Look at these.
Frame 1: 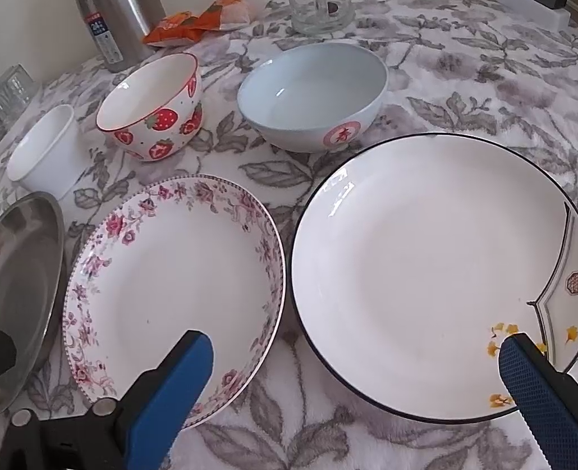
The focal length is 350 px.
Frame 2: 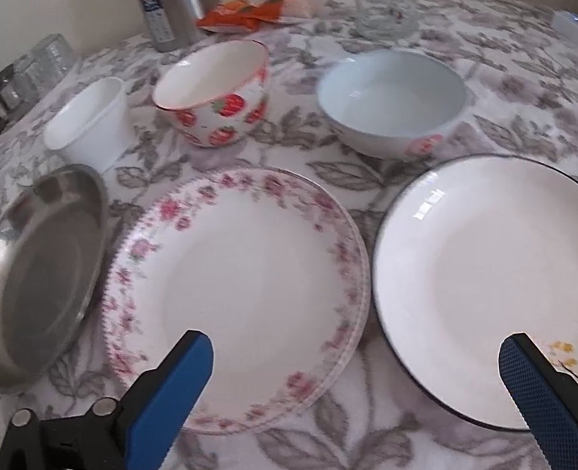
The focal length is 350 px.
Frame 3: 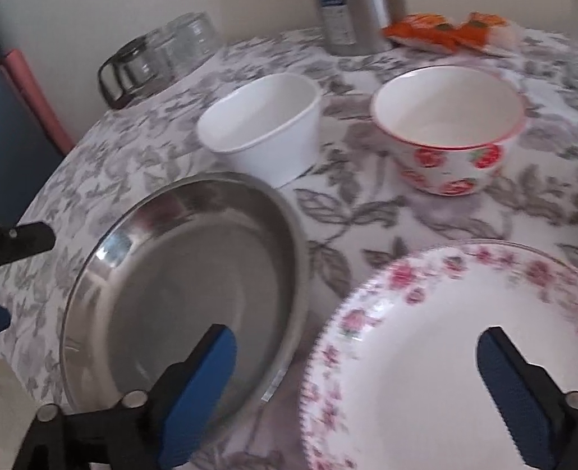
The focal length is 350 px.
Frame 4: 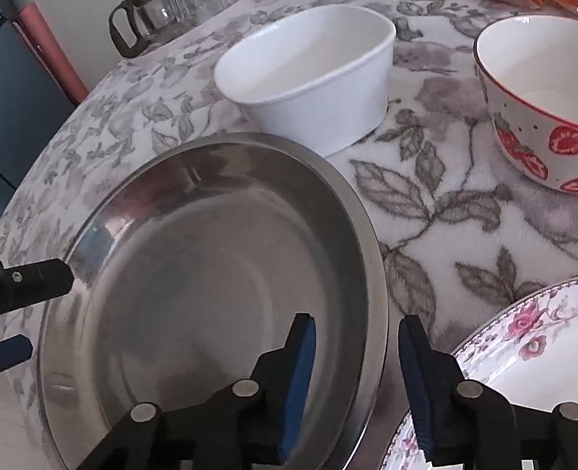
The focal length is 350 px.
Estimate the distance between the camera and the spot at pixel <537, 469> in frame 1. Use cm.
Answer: 11.7 cm
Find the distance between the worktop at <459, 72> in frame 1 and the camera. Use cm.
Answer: 27.9 cm
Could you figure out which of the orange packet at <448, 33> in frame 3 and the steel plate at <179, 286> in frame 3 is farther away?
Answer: the orange packet
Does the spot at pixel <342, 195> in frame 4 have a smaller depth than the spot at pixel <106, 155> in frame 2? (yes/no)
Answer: yes
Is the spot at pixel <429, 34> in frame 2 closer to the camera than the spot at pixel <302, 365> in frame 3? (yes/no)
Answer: no
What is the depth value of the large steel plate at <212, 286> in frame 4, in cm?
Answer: 19.4 cm
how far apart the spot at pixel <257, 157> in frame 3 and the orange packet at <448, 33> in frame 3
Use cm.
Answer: 29.2 cm
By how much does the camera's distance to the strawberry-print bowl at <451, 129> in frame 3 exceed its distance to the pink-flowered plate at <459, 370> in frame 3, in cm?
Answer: 10.9 cm
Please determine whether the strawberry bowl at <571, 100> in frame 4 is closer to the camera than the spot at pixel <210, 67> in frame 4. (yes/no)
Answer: yes
